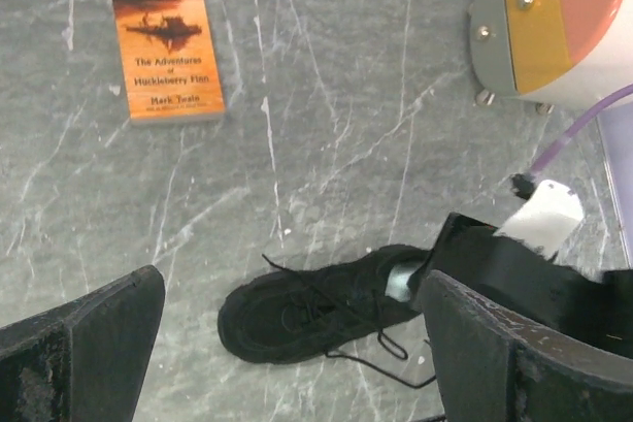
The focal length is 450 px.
Query: Still short of the shoe @ (x=307, y=316) after the jaws advance 0.09 m straight ahead? Answer yes or no.
Result: yes
Query: The shoe @ (x=307, y=316), left or right of the fingertips, and how much? I need it in metres.
Result: 0.002 m to the right
